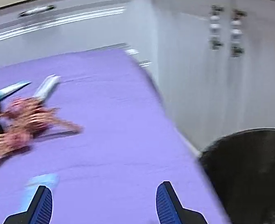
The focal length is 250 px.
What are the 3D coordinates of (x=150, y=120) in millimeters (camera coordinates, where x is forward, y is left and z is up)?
(261, -14, -9)

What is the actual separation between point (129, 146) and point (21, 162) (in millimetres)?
102

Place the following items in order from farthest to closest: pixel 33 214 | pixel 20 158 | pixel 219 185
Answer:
pixel 219 185 → pixel 20 158 → pixel 33 214

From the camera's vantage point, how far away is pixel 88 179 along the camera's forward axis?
0.19 m

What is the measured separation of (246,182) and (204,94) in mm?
449

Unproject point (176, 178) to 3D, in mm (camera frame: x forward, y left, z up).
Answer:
(191, -31, -51)

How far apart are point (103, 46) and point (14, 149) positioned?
727 millimetres

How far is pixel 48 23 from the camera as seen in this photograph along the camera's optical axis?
76.9 centimetres

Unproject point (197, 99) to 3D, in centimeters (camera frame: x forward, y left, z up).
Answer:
(83.1, -20.2, 4.2)

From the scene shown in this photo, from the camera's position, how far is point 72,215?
0.532 ft

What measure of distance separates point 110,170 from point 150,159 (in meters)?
0.04

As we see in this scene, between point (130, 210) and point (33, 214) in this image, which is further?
point (130, 210)

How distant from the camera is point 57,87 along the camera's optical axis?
13.60 inches

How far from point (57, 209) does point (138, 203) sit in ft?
0.20

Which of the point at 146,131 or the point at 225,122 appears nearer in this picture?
the point at 146,131

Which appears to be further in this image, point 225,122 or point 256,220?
point 225,122

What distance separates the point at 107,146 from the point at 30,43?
687 millimetres

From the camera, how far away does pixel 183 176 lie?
0.632 ft

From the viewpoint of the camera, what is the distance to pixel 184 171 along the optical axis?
0.648 ft

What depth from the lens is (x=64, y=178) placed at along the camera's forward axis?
0.639 ft

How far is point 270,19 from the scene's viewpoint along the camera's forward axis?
0.46 meters

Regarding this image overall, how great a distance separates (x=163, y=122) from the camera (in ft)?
0.85

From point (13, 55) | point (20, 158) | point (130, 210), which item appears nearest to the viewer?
point (130, 210)
